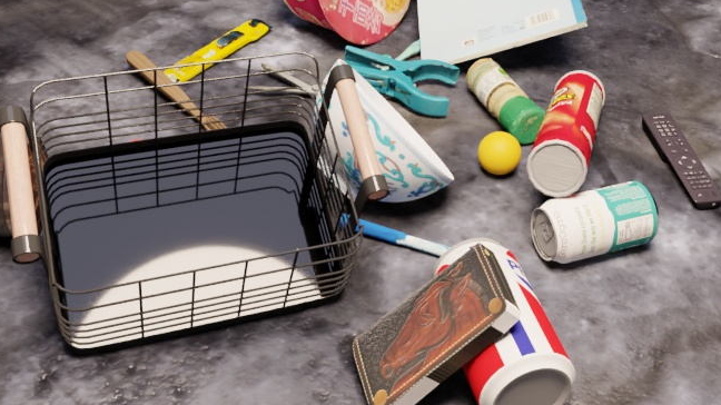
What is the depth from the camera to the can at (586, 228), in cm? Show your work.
Opposite edges: (531, 237), (656, 207)
Actual size across the line of sight ≈ 10.9 cm
Size in the image = sqrt((656 - 531)^2 + (237 - 207)^2) = 129 px
Focal length ≈ 1020 px
Depth = focal length * actual size / size in the image = 1020 * 10.9 / 129 = 86.2 cm
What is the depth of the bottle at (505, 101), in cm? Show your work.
Opposite edges: (470, 65), (537, 133)
Actual size across the line of sight ≈ 9.5 cm
Size in the image = sqrt((537 - 470)^2 + (133 - 65)^2) = 95 px
Depth = focal length * actual size / size in the image = 1020 * 9.5 / 95 = 102.0 cm
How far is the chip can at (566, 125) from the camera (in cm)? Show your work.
Opposite edges: (582, 69), (550, 197)
Actual size across the line of sight ≈ 12.1 cm
Size in the image = sqrt((582 - 550)^2 + (197 - 69)^2) = 132 px
Depth = focal length * actual size / size in the image = 1020 * 12.1 / 132 = 93.5 cm
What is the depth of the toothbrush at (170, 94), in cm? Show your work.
Opposite edges: (127, 52), (217, 129)
Actual size across the line of sight ≈ 11.4 cm
Size in the image = sqrt((217 - 127)^2 + (129 - 52)^2) = 118 px
Depth = focal length * actual size / size in the image = 1020 * 11.4 / 118 = 98.5 cm
